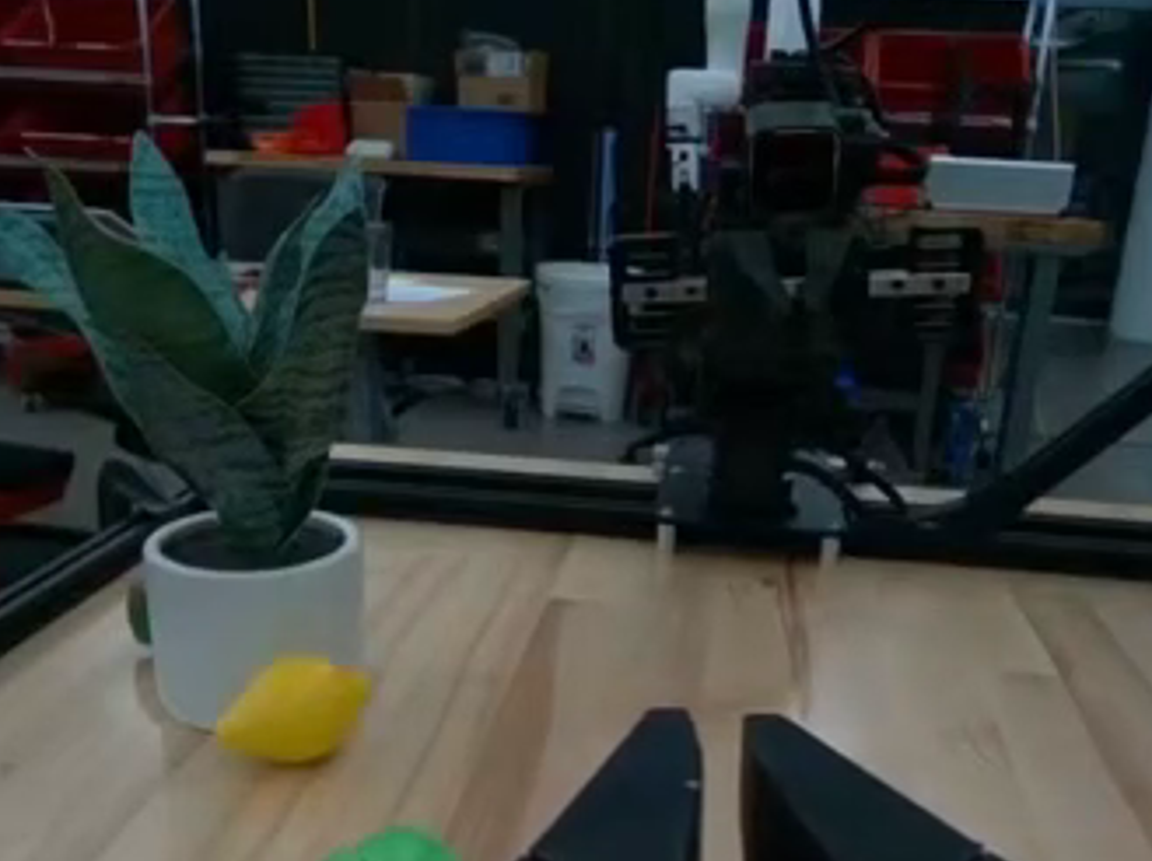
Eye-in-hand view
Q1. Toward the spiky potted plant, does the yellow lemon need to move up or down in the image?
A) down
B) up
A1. B

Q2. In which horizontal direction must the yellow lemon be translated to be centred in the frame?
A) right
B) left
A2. A

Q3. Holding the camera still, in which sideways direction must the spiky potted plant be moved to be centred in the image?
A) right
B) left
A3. A

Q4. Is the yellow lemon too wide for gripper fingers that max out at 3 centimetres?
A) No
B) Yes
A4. B

